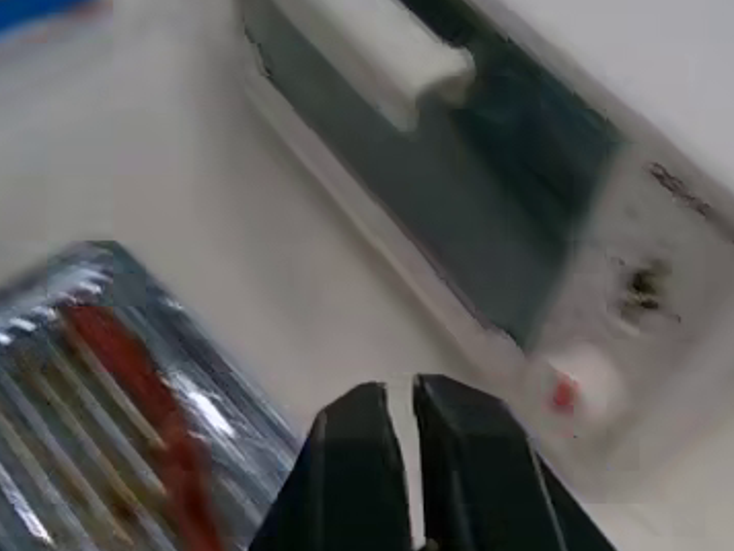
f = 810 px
> From this vantage point, how far off is pixel (461, 17)? (in centimeters) No need to be exact.
28
> What's the camera's distance to pixel (290, 11)? (in centimeters) No need to be exact.
33
> Pixel (157, 13) is how far from the camera? (in centimeters) No need to be exact.
56
> From the camera, how far is pixel (693, 327)? (in centimeters) No need to be exact.
25
> Is distance camera to pixel (580, 266) smaller than 64 cm?
Yes.
> Hey, which is nearer the camera, pixel (218, 455) or pixel (282, 192)?
pixel (218, 455)
> Estimate the true distance between pixel (580, 266) and pixel (290, 11). (in centimeters) No need to be exact.
16
